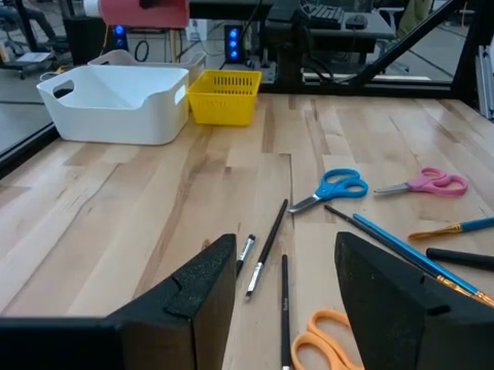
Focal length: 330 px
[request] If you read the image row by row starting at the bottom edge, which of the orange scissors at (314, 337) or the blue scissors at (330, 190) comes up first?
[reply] The orange scissors
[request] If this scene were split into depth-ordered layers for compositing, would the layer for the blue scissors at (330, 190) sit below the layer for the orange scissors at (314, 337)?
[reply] Yes
